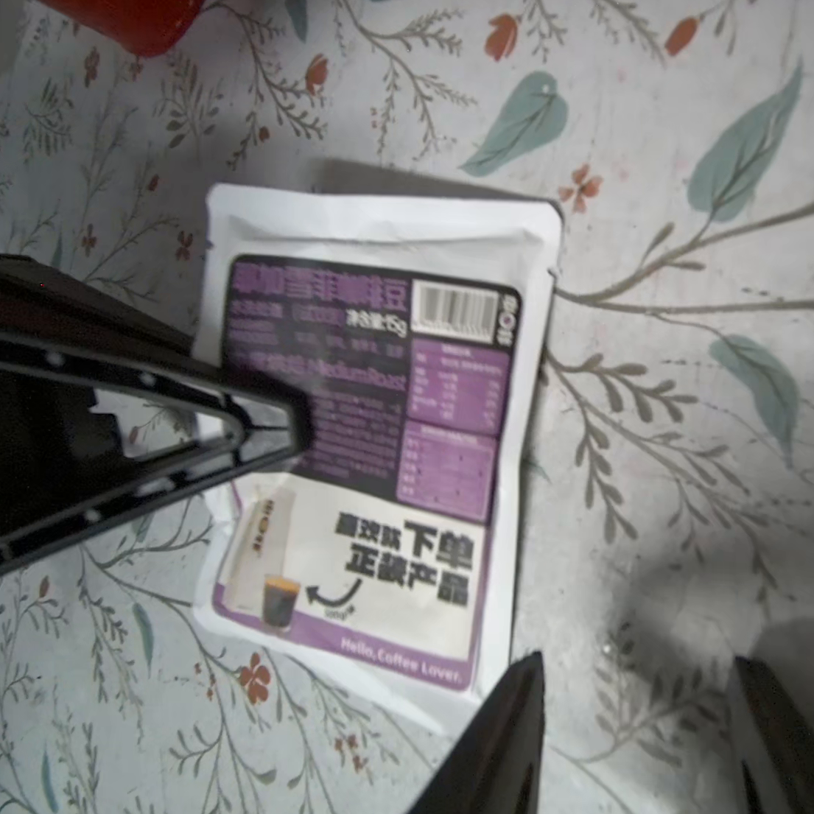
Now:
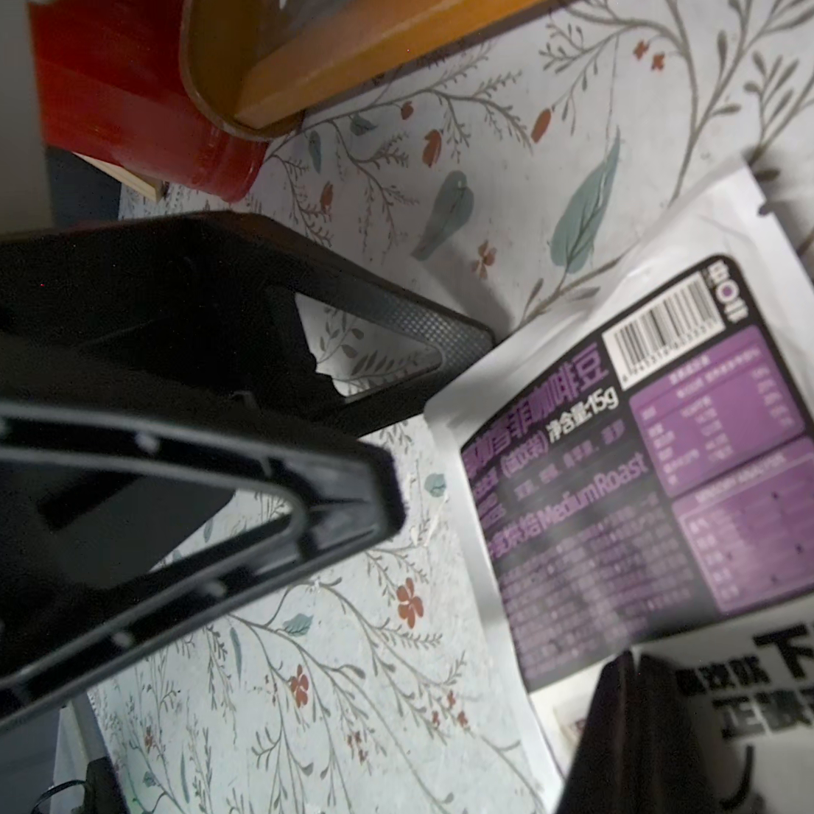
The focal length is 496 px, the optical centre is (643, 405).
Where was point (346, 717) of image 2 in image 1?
[333, 719]
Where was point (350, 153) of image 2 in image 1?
[359, 23]
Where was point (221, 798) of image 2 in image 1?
[115, 807]
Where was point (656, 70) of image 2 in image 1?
out of view
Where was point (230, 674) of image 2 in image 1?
[133, 660]
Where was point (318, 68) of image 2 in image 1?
out of view
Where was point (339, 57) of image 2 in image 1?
out of view
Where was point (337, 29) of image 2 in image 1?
out of view
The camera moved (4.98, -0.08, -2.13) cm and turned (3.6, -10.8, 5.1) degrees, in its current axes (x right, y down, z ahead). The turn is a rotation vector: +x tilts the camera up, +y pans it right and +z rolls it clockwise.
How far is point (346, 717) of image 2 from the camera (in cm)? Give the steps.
Same point in image 1: (333, 719)
Lens distortion: small, but non-square pixels can throw off triangulation
Depth ≈ 17.2 cm
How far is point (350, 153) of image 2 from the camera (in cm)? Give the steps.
Same point in image 1: (359, 23)
Lens distortion: small, but non-square pixels can throw off triangulation
Depth ≈ 19.5 cm
